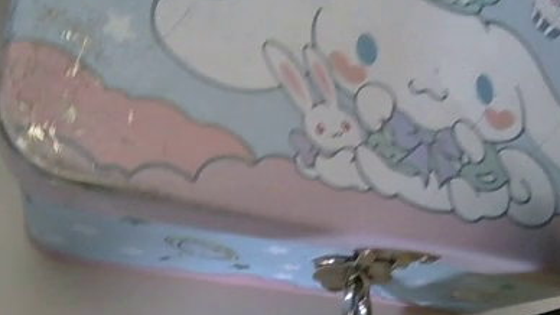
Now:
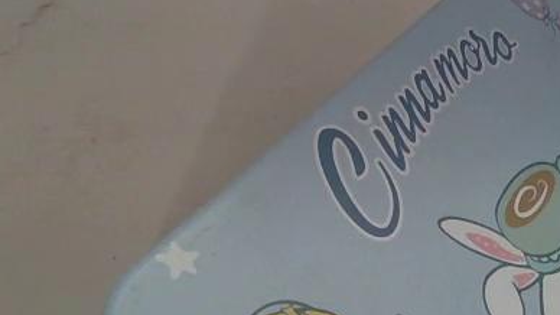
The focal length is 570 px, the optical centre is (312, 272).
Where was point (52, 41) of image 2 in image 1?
out of view
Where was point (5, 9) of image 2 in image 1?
out of view
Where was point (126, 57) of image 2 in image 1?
out of view
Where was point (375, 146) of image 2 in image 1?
out of view
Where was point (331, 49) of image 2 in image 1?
out of view
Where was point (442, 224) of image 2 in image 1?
out of view
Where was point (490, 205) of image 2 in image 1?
out of view
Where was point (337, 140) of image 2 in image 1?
out of view
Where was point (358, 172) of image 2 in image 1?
out of view
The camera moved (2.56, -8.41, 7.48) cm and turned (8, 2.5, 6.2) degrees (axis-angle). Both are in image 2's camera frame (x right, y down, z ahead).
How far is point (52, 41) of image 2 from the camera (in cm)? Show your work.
Match in image 1: out of view, so can't triangulate
Depth by eye ≈ 17.5 cm
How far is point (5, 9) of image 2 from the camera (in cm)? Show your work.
Match in image 1: out of view, so can't triangulate
Depth by eye ≈ 17.2 cm
